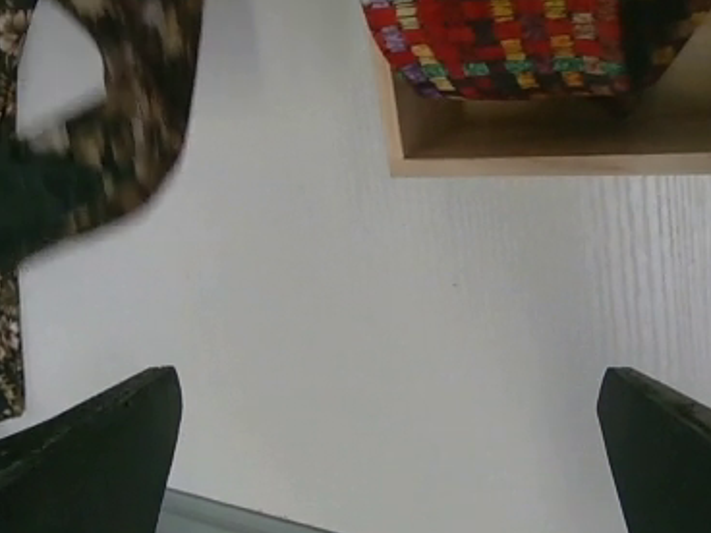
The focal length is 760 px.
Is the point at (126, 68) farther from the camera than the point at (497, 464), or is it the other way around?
The point at (497, 464).
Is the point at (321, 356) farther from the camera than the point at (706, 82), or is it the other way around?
The point at (321, 356).
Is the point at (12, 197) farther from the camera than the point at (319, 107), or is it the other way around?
The point at (319, 107).
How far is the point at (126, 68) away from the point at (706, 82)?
185 millimetres.
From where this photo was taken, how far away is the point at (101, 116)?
231 millimetres.
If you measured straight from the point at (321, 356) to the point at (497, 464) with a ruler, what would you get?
99 millimetres.
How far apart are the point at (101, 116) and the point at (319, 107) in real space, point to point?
106 millimetres.
